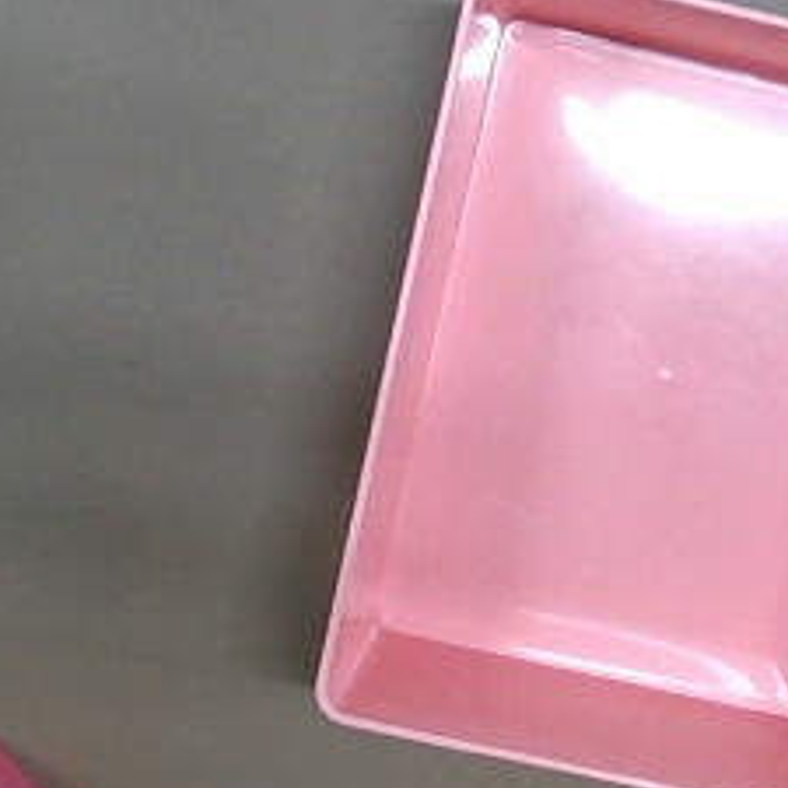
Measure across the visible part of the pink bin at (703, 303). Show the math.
Real size: about 32.7 cm
Edge pixels: (592, 775), (771, 19)
Size in the image = sqrt((771 - 592)^2 + (775 - 19)^2) = 777 px
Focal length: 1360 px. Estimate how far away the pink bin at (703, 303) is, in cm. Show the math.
Depth = focal length * real size / size in the image = 1360 * 32.7 / 777 = 57.2 cm
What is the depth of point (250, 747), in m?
0.672
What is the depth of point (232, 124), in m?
0.632
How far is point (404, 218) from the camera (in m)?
0.638
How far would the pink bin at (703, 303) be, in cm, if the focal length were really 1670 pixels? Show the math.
Depth = focal length * real size / size in the image = 1670 * 32.7 / 777 = 70.3 cm
